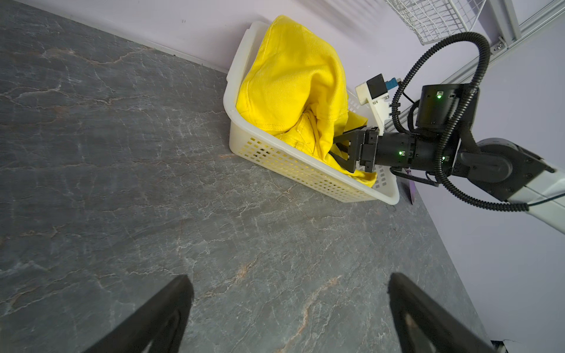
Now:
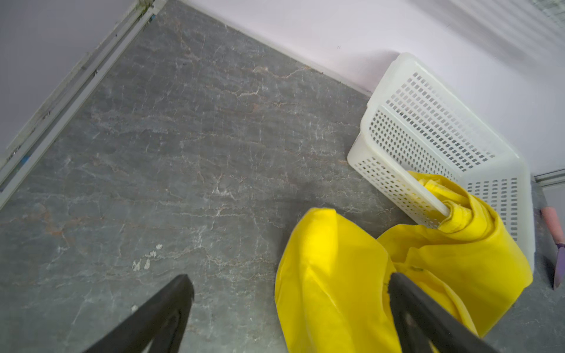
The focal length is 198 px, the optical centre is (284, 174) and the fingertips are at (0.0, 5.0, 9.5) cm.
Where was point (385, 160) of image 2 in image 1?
[262, 137]
